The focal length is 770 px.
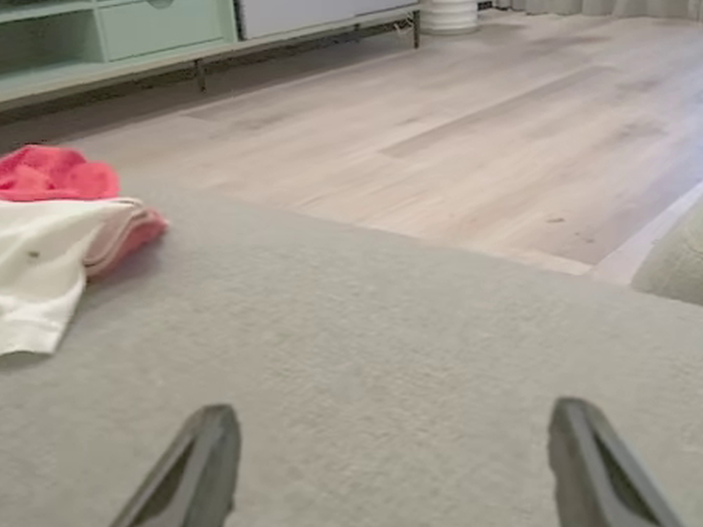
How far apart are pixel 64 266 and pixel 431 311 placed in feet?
0.553

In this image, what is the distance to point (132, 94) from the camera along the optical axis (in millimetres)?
2639

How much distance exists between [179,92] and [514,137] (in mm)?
1188

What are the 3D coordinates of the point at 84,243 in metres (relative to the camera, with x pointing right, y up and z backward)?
(-0.124, 0.009, -0.367)

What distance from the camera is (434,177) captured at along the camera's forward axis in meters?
1.733

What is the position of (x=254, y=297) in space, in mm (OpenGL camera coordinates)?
(-46, -17, -367)

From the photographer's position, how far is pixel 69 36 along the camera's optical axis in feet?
7.224

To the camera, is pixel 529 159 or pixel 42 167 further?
pixel 529 159

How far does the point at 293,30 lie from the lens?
2.630m

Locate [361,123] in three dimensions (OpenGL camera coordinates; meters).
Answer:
(0.029, 0.376, -2.154)

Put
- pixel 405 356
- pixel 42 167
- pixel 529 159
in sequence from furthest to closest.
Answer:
pixel 529 159 → pixel 42 167 → pixel 405 356

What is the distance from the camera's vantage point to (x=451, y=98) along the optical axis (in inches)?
93.29

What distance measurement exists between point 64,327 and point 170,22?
2.100 meters

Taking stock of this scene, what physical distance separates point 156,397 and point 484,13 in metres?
3.940

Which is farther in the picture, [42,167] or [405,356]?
[42,167]

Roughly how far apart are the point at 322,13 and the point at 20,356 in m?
2.541

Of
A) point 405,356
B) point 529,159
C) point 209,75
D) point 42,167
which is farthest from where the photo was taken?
point 209,75

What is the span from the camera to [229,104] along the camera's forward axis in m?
2.433

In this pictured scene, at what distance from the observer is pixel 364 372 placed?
0.294m

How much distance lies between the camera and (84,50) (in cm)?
219.4

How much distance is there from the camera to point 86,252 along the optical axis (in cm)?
36.6

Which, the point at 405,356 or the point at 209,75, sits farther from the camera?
the point at 209,75

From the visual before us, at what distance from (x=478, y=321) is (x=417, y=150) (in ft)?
5.280
